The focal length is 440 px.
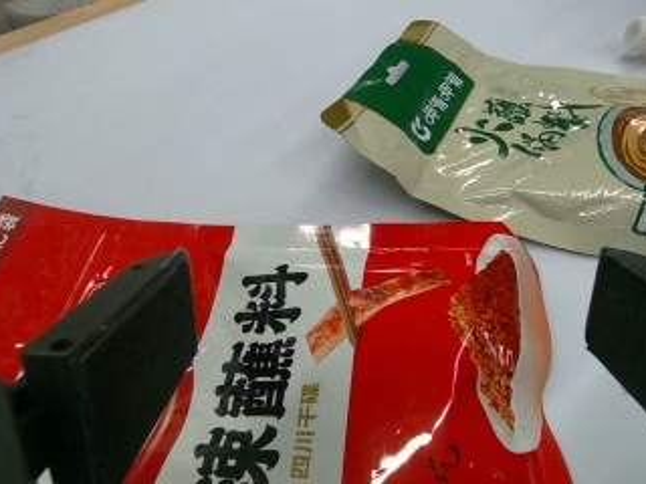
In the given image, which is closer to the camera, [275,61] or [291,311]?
[291,311]

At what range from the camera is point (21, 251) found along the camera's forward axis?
18.3 centimetres

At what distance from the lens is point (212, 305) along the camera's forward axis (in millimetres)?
166

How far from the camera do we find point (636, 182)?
0.159 m

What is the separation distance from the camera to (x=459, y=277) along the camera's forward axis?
148mm

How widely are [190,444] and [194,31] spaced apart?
277 millimetres

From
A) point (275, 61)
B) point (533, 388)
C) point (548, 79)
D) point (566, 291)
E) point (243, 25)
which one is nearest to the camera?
point (533, 388)

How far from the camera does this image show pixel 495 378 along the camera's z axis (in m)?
0.128

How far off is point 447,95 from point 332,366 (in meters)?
0.155

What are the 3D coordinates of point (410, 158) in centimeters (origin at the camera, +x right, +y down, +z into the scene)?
(3.8, -3.6, 18.8)

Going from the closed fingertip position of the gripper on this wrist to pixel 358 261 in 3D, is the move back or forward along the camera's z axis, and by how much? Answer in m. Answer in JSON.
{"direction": "forward", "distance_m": 0.048}

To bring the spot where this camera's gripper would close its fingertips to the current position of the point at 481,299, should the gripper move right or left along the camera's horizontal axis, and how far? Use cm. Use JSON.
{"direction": "right", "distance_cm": 3.7}

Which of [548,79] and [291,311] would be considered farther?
[548,79]

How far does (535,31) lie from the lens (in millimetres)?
260

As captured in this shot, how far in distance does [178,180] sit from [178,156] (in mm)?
18

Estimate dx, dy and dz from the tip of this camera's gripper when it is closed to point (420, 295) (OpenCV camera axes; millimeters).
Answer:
(18, 10, 32)

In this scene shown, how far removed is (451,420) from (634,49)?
0.785ft

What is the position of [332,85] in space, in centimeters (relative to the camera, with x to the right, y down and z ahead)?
(0.6, -9.0, 25.2)

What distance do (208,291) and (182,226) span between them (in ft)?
0.121

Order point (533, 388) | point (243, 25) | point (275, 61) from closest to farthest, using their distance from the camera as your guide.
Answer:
1. point (533, 388)
2. point (275, 61)
3. point (243, 25)

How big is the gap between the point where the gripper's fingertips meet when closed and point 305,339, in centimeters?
4.5

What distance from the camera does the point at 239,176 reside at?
0.709 ft

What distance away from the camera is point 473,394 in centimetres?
12.2

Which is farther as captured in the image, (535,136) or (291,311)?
(535,136)

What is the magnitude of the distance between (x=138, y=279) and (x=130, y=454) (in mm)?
29

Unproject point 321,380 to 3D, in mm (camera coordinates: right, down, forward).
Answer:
(0, 43, 135)

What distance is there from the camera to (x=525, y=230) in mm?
169
